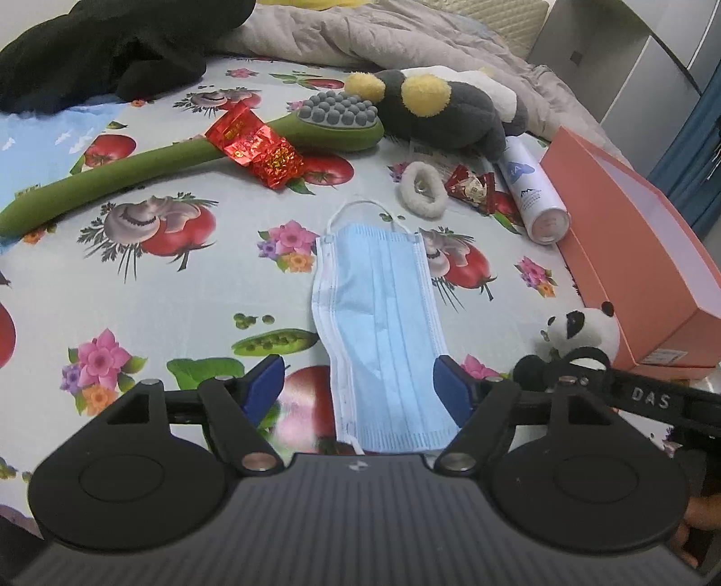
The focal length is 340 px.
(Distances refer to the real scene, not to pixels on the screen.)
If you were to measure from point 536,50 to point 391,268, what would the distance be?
2.125 m

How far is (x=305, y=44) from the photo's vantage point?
53.2cm

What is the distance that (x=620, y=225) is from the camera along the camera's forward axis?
0.912 ft

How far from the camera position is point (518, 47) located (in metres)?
1.459

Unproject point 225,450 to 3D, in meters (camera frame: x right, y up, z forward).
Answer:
(-0.030, -0.037, 0.064)

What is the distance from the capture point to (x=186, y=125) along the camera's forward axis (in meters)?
0.334

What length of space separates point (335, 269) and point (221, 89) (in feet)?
1.199

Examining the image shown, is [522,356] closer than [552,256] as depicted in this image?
Yes

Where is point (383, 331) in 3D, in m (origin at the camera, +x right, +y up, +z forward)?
(0.016, -0.033, 0.230)

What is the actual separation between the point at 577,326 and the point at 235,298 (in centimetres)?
24.8

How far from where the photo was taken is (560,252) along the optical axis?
1.239 ft

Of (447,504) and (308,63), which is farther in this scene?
(308,63)

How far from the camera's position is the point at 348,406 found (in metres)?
0.184

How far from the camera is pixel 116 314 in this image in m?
0.178

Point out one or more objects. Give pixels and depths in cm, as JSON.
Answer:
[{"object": "flowered cloth", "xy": [180, 293], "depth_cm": 20.4}, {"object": "grey plush", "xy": [442, 113], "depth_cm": 33.3}, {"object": "blue face mask", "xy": [383, 316], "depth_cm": 23.8}]

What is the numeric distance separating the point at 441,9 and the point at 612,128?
1211mm

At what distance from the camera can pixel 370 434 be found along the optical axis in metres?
0.179
